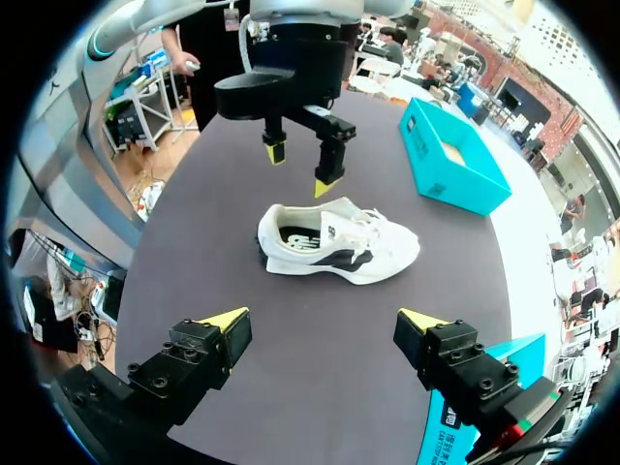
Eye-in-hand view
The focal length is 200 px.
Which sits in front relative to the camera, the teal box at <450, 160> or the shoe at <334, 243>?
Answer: The closer one is the shoe.
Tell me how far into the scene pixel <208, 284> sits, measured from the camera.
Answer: That's 30.9 centimeters.
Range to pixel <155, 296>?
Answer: Roughly 27.2 centimeters.
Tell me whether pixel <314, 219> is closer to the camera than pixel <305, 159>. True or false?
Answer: True.
